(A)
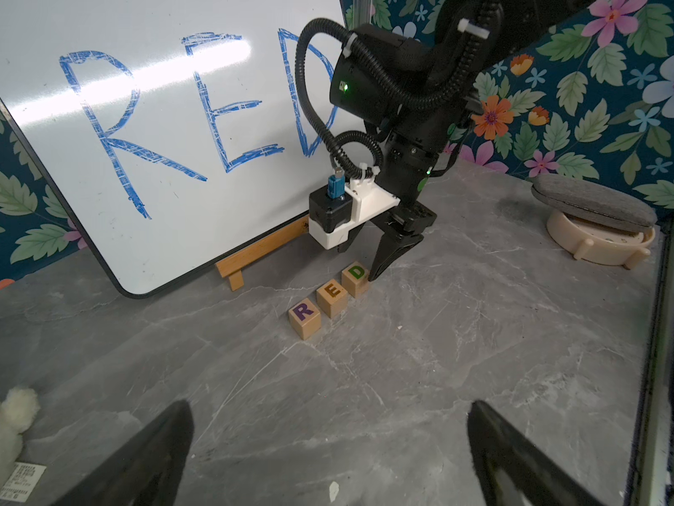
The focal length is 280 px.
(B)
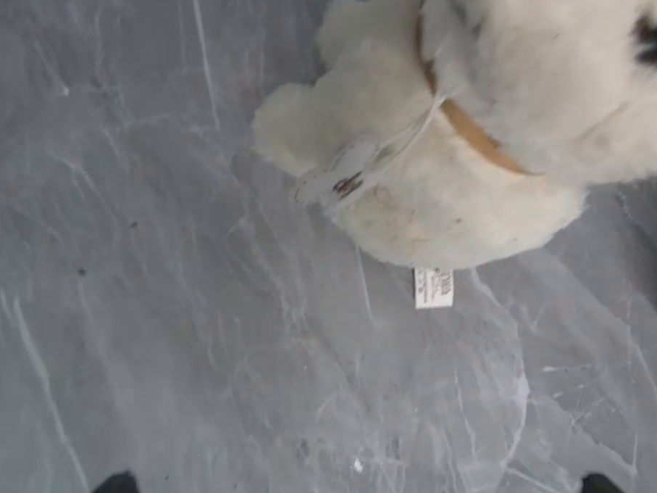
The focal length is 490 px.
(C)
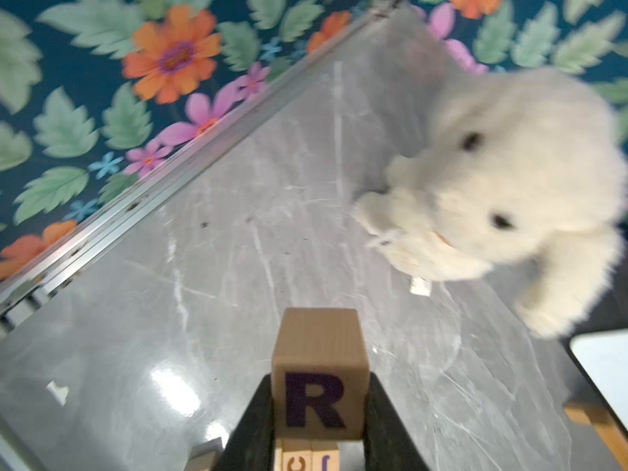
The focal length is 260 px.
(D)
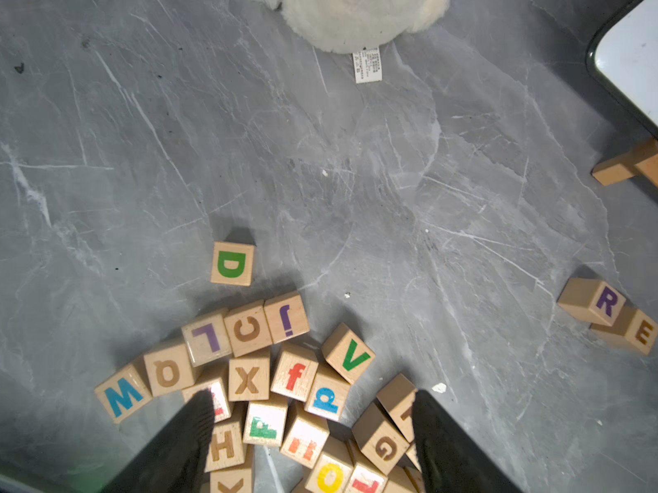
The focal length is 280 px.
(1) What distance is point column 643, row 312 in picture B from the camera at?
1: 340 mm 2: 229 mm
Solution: 1
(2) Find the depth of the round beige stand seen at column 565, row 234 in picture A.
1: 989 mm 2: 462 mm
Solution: 2
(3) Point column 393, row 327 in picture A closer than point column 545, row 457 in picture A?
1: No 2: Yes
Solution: 1
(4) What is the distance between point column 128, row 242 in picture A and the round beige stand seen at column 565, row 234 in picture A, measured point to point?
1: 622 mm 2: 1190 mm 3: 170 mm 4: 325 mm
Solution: 1
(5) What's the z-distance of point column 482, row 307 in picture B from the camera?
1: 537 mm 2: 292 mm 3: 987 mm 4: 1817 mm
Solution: 2
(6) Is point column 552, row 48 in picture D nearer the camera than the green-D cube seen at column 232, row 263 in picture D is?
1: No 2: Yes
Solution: 1
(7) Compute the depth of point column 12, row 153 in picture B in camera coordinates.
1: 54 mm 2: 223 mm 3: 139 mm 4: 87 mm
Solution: 2
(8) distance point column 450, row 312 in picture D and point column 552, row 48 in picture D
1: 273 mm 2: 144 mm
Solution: 1
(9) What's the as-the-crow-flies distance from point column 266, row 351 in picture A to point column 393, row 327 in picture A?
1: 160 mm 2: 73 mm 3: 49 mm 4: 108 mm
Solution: 1
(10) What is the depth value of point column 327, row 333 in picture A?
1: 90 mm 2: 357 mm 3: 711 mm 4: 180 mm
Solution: 2
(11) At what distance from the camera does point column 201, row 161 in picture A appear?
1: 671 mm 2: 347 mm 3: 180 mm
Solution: 2
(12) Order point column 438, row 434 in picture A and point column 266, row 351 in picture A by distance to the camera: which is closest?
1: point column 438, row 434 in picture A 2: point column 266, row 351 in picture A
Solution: 1
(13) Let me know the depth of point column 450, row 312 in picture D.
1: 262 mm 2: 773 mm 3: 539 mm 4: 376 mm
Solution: 1
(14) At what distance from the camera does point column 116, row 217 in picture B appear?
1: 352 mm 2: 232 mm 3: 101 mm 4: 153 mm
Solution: 2
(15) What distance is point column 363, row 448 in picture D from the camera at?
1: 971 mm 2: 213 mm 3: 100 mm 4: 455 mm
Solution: 2
